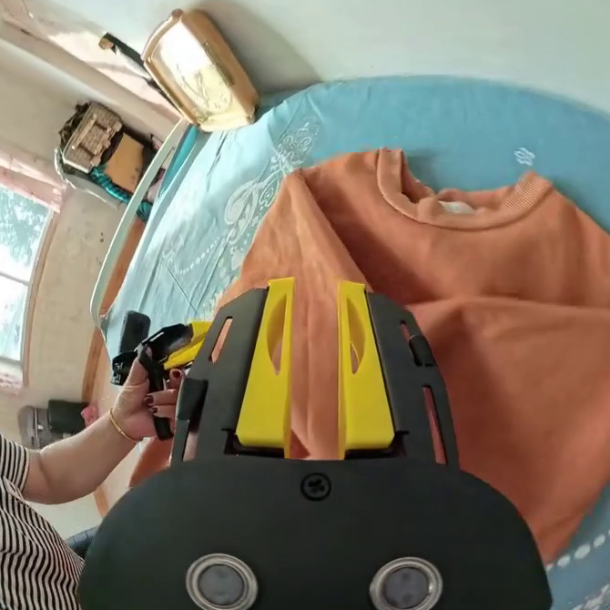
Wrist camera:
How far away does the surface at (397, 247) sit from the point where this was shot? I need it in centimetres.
28.5 cm
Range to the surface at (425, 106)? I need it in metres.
0.333 m
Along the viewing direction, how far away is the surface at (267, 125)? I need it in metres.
0.598 m
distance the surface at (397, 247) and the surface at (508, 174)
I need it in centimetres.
19.6 cm
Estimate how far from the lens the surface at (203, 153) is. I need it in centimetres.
81.5 cm
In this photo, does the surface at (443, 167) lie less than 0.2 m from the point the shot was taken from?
no
